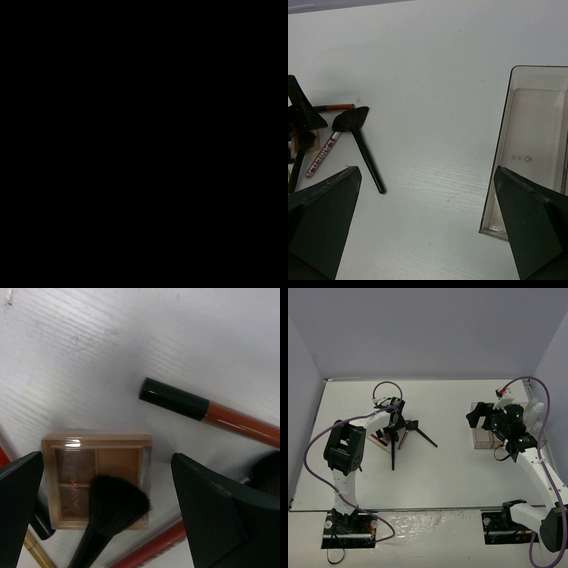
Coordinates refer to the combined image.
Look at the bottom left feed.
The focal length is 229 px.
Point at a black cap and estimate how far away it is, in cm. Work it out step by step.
Location: (173, 399)
Endpoints: (141, 387), (206, 411)
Span in pixels = √((206 − 141)² + (411 − 387)²) = 69 px
True span ≈ 3.9 cm
Distance = focal length × true span ÷ span in pixels = 229 × 3.9 ÷ 69 = 12.9 cm
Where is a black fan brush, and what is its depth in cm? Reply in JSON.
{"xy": [112, 506], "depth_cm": 13.6}
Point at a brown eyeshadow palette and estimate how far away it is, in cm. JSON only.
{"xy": [118, 461], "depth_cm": 14.3}
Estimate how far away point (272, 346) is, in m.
0.128
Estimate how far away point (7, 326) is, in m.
0.126
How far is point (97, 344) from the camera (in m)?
0.128
